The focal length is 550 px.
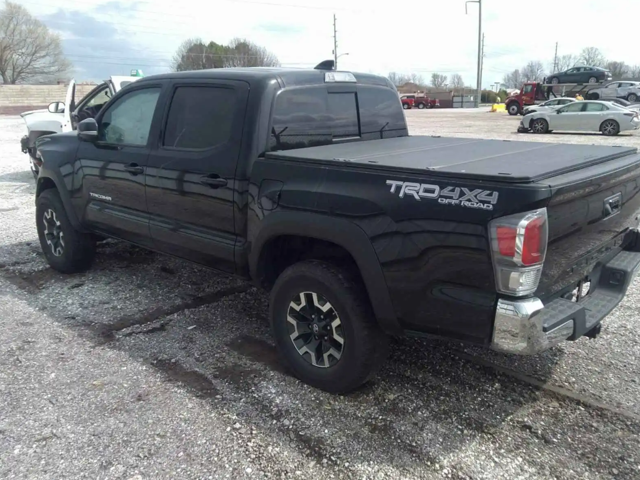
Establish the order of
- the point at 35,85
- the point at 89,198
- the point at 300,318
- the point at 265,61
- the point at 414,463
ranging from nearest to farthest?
1. the point at 414,463
2. the point at 300,318
3. the point at 89,198
4. the point at 35,85
5. the point at 265,61

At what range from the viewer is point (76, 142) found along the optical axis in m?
5.46

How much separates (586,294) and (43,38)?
85.3m

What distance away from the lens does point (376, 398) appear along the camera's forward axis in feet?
11.4

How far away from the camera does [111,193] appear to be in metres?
5.01

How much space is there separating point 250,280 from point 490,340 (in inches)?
74.2

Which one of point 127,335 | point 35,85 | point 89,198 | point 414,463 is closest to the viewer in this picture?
point 414,463

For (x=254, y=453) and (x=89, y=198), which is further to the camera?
(x=89, y=198)

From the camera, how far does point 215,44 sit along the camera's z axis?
74801 mm

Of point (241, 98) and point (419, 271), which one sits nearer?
point (419, 271)

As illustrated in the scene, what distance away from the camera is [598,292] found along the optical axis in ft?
11.3

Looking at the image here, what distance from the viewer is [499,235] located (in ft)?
8.33

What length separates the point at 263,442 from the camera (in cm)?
305

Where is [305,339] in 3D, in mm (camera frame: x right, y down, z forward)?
(-96, 654, 3608)

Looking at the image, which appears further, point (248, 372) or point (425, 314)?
point (248, 372)

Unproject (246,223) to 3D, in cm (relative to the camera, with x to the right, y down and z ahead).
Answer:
(-50, -11, 380)

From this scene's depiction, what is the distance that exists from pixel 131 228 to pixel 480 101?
69.4m

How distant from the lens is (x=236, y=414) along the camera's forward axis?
3.31 meters

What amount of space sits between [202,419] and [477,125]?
2807 cm

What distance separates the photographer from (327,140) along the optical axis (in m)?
4.30

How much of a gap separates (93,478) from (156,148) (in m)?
2.56

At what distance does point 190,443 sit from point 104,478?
1.51ft

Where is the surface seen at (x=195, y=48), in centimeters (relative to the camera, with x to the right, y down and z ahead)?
(-1626, -2508, 7310)
